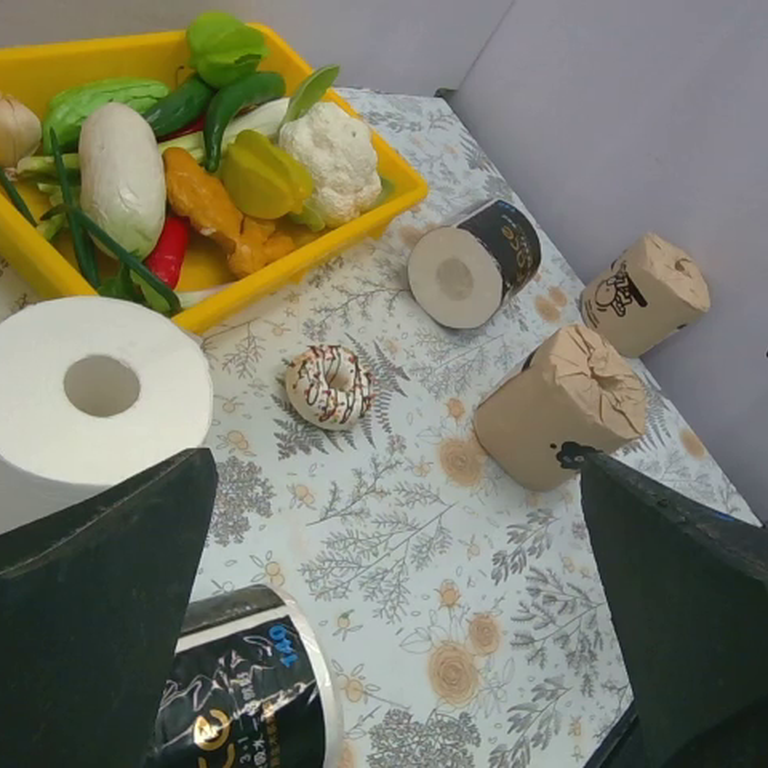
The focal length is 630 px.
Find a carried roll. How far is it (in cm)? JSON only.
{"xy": [472, 263], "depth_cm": 56.3}
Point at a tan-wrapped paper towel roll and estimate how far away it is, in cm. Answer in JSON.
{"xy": [576, 399], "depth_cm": 48.2}
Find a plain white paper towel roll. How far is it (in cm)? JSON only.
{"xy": [88, 388], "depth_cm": 31.2}
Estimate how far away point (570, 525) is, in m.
0.57
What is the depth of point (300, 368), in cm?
46.5
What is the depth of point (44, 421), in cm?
28.0
